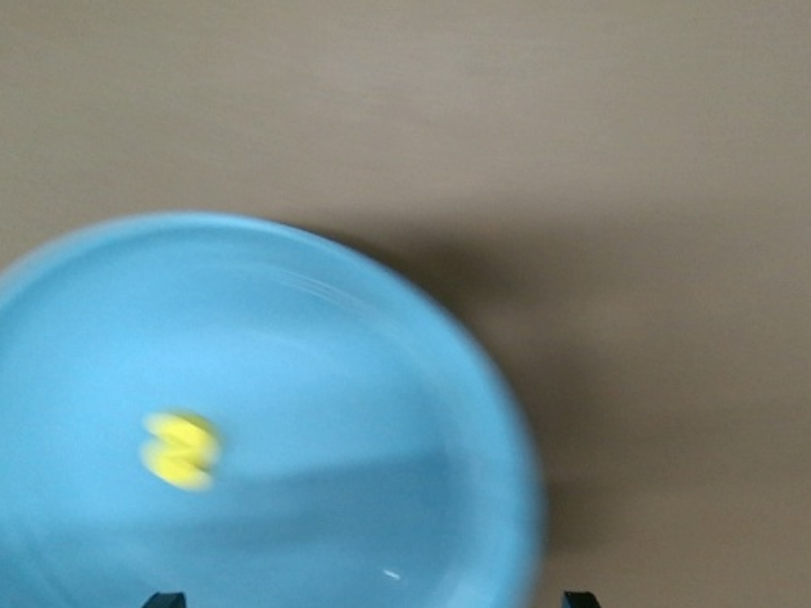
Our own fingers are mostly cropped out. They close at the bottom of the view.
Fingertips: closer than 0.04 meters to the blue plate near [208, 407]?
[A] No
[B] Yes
A

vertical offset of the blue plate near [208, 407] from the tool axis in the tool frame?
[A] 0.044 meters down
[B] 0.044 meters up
B

